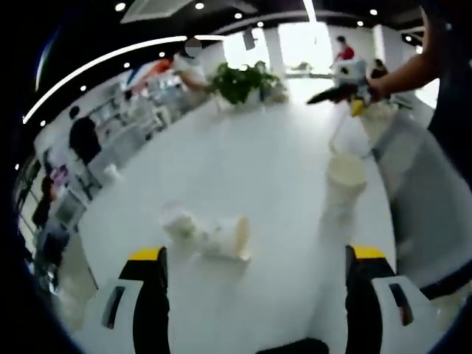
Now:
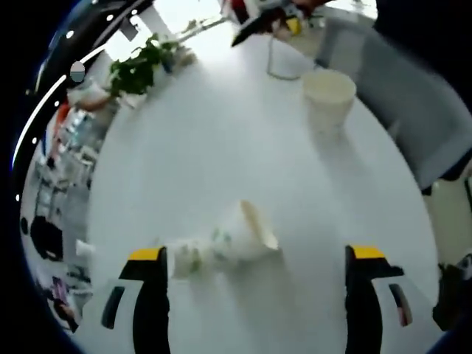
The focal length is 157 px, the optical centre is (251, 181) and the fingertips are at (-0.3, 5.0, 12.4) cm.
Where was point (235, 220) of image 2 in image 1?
[231, 224]
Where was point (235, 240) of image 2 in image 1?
[222, 234]
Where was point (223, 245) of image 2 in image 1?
[213, 231]
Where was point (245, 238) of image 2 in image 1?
[229, 240]
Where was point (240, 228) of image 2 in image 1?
[230, 232]
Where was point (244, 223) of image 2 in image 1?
[234, 231]
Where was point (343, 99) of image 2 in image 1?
[351, 183]
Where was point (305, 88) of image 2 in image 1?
[331, 165]
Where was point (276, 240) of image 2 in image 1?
[250, 254]
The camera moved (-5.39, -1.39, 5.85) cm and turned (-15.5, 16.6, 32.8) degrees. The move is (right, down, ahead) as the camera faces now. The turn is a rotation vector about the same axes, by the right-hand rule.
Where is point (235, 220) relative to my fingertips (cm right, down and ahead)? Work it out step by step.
In image 1: (231, 224)
Lens distortion: small
Corrected for the turn = (231, 224) rotated by (15.5, -16.6, -32.8) degrees = (202, 201)
Disparity in x = 202 - 235 = -33 px
Pixels from centre = 202 - 251 = -49 px
Depth = (focal length × move right - pixels from centre × move ahead) / disparity = (157 × (-5.39) - (-49) × 5.85) / (-33) = (-846.23 - (-286.65)) / (-33) = -559.58 / (-33) = 17.0 cm
Right of the camera = (x - centre x) × depth / focal length = (235 - 251) × 17.0 / 157 = -1.7 cm
Down from the camera = (y - centre y) × depth / focal length = (220 - 181) × 17.0 / 157 = 4.2 cm
From the fingertips = (right, down, depth) - fingertips = (-1.7, 4.2, 17.0) - (-0.3, 5.0, 12.4) = (-1.4, -0.8, 4.6) cm
Between the fingers? no
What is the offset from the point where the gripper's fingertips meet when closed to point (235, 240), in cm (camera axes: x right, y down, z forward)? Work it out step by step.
In image 1: (222, 234)
Lens distortion: small
Corrected for the turn = (222, 234) rotated by (15.5, -16.6, -32.8) degrees = (200, 214)
Disparity in x = 200 - 235 = -35 px
Pixels from centre = 200 - 251 = -51 px
Depth = (focal length × move right - pixels from centre × move ahead) / disparity = (157 × (-5.39) - (-51) × 5.85) / (-35) = (-846.23 - (-298.35)) / (-35) = -547.88 / (-35) = 15.7 cm
Right of the camera ≈ -1.7 cm
Down from the camera ≈ 6.2 cm
From the fingertips = (right, down, depth) - fingertips = (-1.7, 6.2, 15.7) - (-0.3, 5.0, 12.4) = (-1.4, 1.2, 3.3) cm
Between the fingers? no
